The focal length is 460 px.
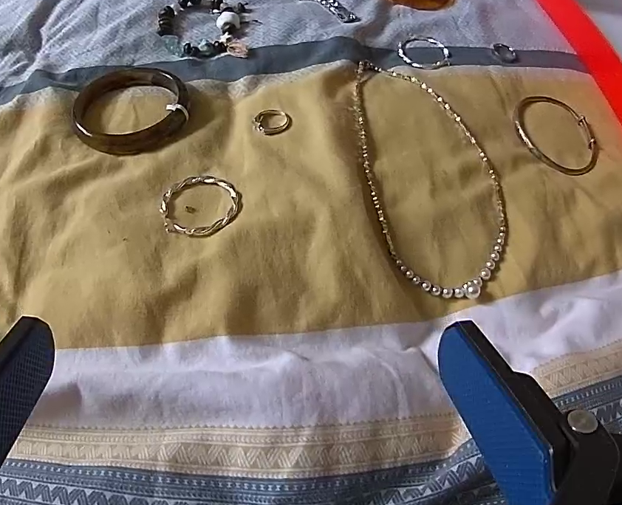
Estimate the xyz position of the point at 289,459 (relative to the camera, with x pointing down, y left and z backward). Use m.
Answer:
(0.077, 0.006, -0.157)

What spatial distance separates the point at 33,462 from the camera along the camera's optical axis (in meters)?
0.146

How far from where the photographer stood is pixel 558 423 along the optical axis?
0.074 m

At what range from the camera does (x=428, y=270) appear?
0.224 meters

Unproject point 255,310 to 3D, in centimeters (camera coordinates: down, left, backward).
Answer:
(2.5, 2.3, -19.7)

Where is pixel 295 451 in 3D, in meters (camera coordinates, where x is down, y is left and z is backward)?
(0.074, 0.004, -0.159)

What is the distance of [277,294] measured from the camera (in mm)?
201

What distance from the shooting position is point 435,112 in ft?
0.890

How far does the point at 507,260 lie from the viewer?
227 millimetres

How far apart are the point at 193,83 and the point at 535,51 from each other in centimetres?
28.0

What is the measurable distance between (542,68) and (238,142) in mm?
255

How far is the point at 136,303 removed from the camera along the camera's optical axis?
0.192 m

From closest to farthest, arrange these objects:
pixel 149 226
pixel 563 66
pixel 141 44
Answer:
pixel 149 226
pixel 141 44
pixel 563 66

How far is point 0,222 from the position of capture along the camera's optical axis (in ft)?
0.686

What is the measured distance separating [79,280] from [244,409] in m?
0.100

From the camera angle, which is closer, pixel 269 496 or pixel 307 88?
pixel 269 496

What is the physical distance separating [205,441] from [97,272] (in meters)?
0.094

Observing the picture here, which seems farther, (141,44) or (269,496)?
(141,44)

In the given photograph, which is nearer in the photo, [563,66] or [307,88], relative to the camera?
[307,88]

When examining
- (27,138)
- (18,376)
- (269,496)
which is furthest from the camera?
(27,138)

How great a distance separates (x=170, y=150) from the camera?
0.240 metres

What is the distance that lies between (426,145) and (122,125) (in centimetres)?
18.3

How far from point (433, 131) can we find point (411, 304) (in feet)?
0.362
